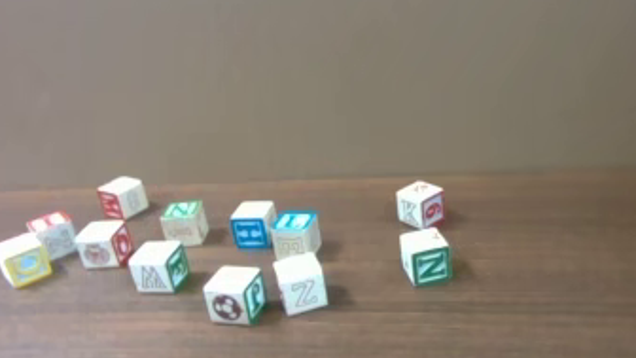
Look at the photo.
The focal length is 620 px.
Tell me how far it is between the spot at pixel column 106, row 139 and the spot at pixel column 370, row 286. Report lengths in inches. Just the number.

15.1

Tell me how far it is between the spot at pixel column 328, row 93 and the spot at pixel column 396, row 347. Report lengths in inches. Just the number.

12.1

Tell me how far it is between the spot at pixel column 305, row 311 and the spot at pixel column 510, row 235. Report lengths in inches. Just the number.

7.1

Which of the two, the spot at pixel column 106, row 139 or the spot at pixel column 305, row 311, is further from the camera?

spot at pixel column 106, row 139

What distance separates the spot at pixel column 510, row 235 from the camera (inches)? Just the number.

19.4

